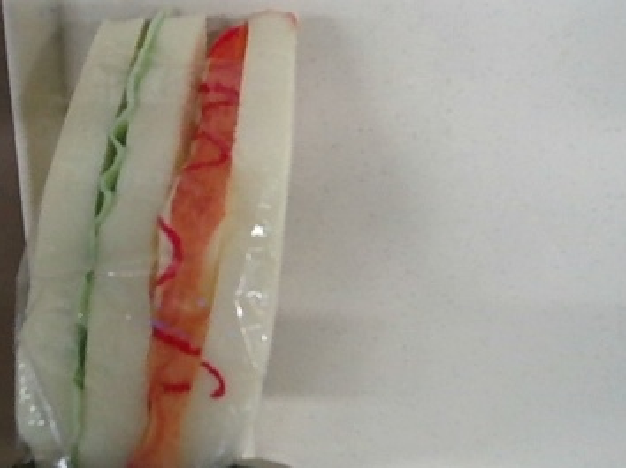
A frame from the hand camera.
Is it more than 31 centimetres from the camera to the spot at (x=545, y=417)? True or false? false
